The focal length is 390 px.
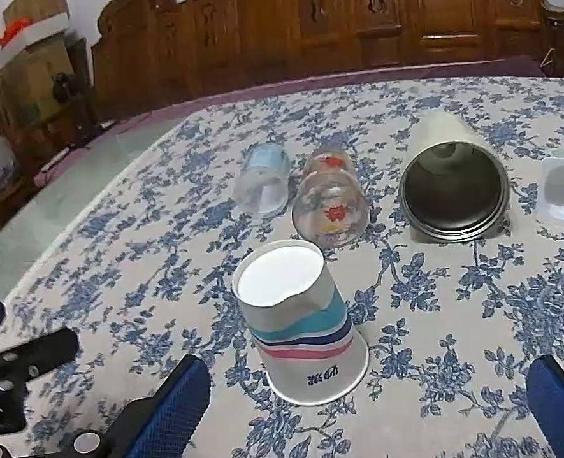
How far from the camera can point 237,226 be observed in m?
0.43

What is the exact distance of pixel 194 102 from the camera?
1.60 metres

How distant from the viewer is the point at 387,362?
0.24m

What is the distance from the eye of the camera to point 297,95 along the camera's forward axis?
0.81 m

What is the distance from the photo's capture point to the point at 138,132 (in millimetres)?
996

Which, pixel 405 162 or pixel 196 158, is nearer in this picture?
pixel 405 162

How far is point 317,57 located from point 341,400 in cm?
139.4

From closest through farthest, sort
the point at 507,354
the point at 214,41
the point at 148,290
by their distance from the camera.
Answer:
the point at 507,354 → the point at 148,290 → the point at 214,41

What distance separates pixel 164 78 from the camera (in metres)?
1.72

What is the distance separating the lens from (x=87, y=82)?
193.4 cm

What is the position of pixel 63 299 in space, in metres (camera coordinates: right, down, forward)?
(-0.276, 0.080, 0.427)

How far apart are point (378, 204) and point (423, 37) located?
1108 mm

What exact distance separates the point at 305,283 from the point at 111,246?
0.38 m

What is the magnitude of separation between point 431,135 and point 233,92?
135.8 cm

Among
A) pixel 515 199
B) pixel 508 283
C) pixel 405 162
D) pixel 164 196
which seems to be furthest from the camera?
pixel 164 196

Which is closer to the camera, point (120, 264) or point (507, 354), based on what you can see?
point (507, 354)

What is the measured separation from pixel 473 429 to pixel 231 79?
1.62 m

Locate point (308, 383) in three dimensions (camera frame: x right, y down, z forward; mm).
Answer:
(13, 91, 220)

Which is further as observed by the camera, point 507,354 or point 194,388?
point 507,354

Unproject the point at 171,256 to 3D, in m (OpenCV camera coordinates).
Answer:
(-0.123, 0.029, 0.424)

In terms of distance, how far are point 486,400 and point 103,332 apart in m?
0.34

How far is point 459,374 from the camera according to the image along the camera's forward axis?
211 mm

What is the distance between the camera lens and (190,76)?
166.0cm
